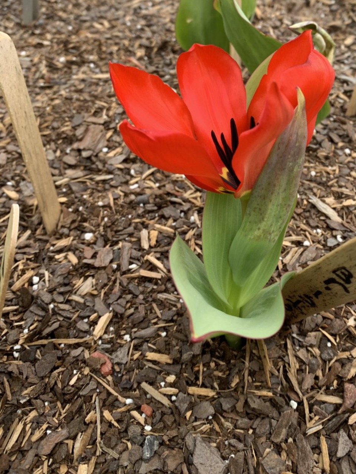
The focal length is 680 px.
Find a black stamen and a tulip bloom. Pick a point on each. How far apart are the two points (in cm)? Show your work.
Black stamen: pixel (228, 154), depth ~ 30.2 cm
Tulip bloom: pixel (219, 112), depth ~ 30.6 cm
Offset in the image plane ~ 2.0 cm
Depth offset = 30.6 - 30.2 = 0.4 cm
Straight-line distance = sqrt(offset in the image plane**2 + depth offset**2) = sqrt(2.0**2 + 0.4**2) = 2.0 cm
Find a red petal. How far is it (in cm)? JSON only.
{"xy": [211, 92], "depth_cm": 30.4}
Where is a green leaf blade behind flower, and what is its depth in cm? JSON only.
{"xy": [270, 199], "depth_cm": 29.3}
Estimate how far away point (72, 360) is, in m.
0.400
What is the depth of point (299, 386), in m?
0.387
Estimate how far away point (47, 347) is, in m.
0.407
